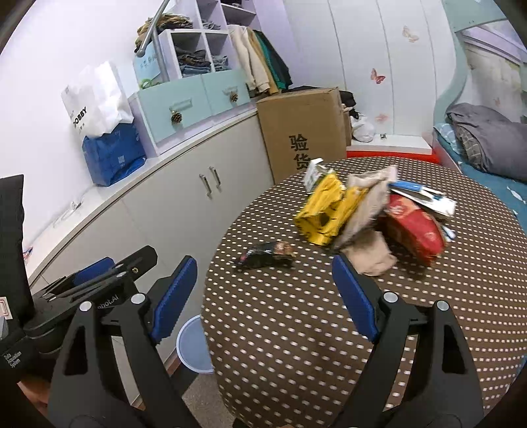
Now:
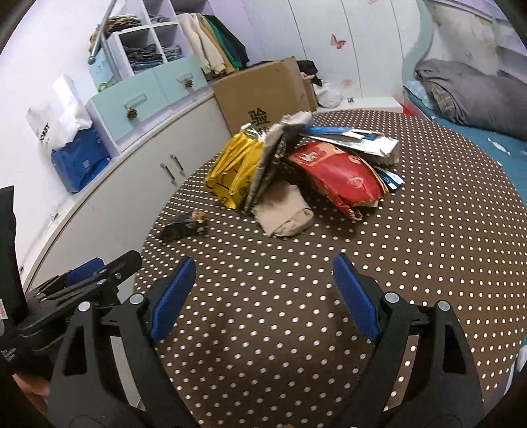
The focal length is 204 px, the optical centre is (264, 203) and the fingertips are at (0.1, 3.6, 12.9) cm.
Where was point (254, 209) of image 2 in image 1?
[346, 249]
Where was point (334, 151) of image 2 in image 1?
[413, 207]
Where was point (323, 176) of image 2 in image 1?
[412, 230]
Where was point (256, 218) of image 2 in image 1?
[347, 257]
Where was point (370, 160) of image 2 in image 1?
[435, 216]
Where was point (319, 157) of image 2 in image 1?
[404, 211]
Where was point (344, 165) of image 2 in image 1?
[421, 220]
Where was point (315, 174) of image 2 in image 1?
[403, 227]
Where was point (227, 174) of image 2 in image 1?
[322, 213]
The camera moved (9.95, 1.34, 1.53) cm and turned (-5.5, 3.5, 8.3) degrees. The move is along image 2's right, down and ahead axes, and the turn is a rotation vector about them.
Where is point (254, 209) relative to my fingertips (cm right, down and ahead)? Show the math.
In image 1: (346, 249)
Lens distortion: too large to triangulate
Depth by eye ≈ 22.0 cm
Right of the camera = (x - centre x) * depth / focal length = (254 - 264) * 22.0 / 204 = -1.1 cm
Down from the camera = (y - centre y) * depth / focal length = (209 - 203) * 22.0 / 204 = 0.6 cm
Offset = (right, down, depth) - fingertips = (-1.1, 0.6, 22.0) - (0.1, 3.6, 12.9) = (-1.2, -3.0, 9.1) cm
Between the fingers? no
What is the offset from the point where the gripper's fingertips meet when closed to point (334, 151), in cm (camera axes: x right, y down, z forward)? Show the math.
In image 1: (413, 207)
Lens distortion: too large to triangulate
Depth by eye ≈ 20.2 cm
Right of the camera ≈ 7.4 cm
Down from the camera ≈ -5.5 cm
Offset = (right, down, depth) - fingertips = (7.4, -5.5, 20.2) - (0.1, 3.6, 12.9) = (7.3, -9.1, 7.3) cm
Between the fingers? no
